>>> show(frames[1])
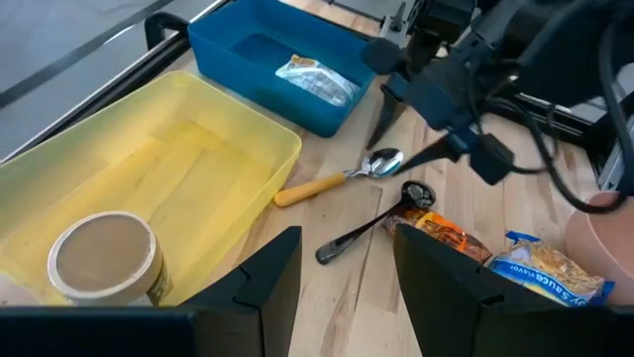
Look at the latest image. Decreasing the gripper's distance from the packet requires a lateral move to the right.
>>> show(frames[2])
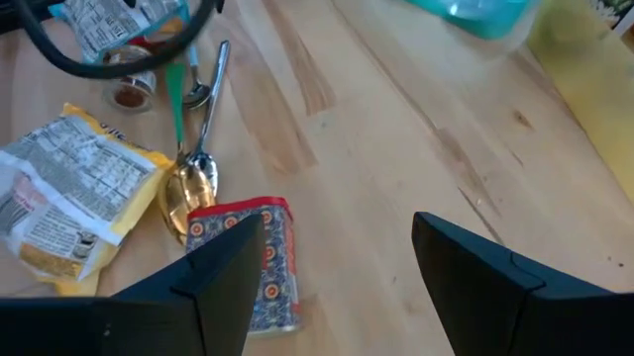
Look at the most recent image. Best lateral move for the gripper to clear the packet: right.
